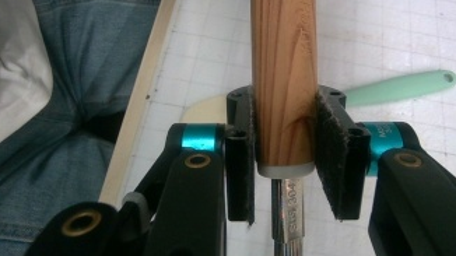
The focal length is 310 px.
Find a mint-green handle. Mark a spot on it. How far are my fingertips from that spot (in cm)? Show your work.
Where the fingertips would meet: at (276, 118), depth: about 11.2 cm
Mint-green handle: at (411, 86), depth: about 22.6 cm
Forward = object depth - fingertip depth = 22.6 - 11.2 = 11.4 cm
Right of the fingertips: about 11.0 cm
Down from the fingertips: about -1.7 cm
Straight-line distance = sqrt(forward^2 + right^2 + down^2) = sqrt(11.4^2 + 11.0^2 + (-1.7)^2) = 15.9 cm
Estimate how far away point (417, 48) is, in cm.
24.6
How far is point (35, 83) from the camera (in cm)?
27.1
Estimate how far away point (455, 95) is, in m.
0.233
